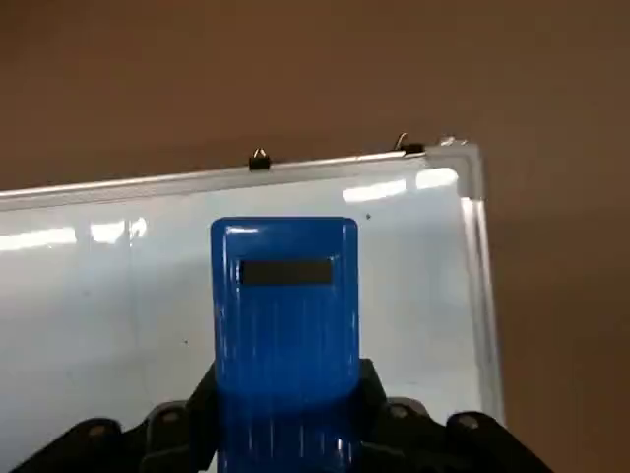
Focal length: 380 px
Please determine how far apart the spot at (181, 299) and the eraser seen at (286, 306) are. [cm]
19.8
What is the depth value of the spot at (588, 93), in cm?
32.4
Find the depth of the eraser seen at (286, 306). [cm]
12.5
